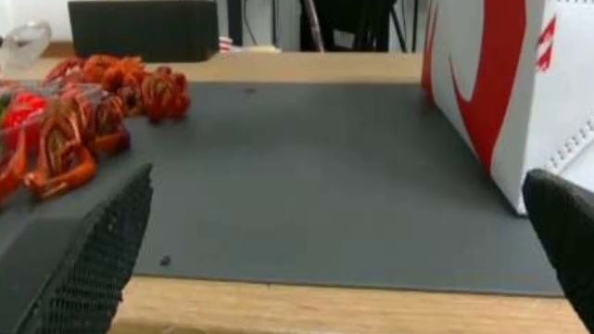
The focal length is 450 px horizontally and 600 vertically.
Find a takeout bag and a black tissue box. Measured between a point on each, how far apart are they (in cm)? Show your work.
Takeout bag: at (582, 54), depth ~ 24.4 cm
Black tissue box: at (162, 31), depth ~ 74.9 cm
Difference in the image plane ~ 39.6 cm
Depth difference = 74.9 - 24.4 = 50.5 cm
Distance = sqrt(difference in the image plane**2 + depth difference**2) = sqrt(39.6**2 + 50.5**2) = 64.2 cm
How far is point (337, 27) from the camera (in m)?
2.675
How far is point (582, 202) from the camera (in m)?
0.098
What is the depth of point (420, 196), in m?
0.297
